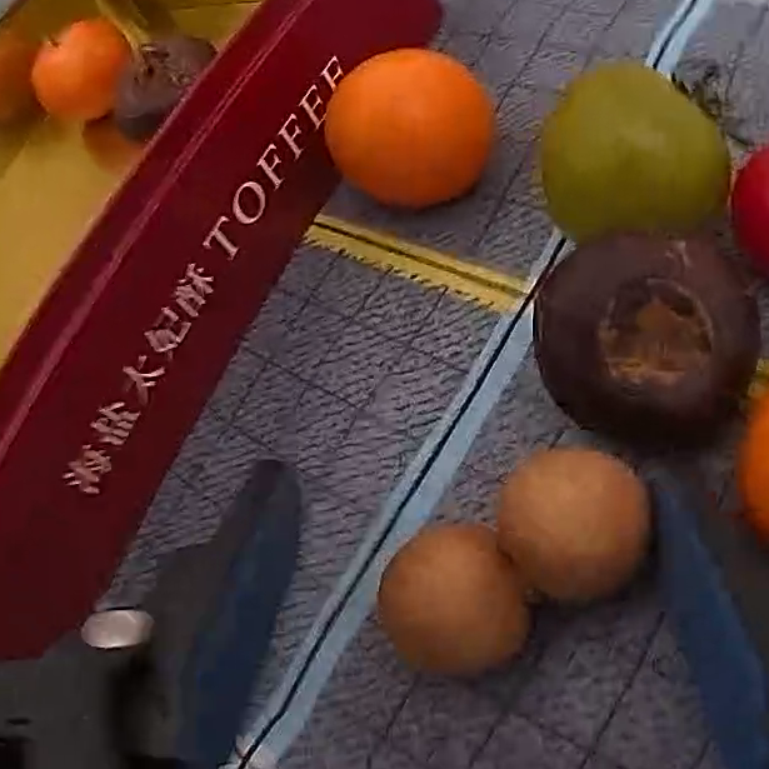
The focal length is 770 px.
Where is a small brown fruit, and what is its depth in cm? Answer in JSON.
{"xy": [452, 597], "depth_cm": 10.8}
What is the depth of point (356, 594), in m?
0.13
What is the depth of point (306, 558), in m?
0.14
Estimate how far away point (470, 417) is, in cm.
14.9
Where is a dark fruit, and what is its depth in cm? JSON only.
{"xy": [647, 330], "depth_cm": 12.0}
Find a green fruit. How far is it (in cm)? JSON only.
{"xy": [633, 156], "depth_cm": 13.3}
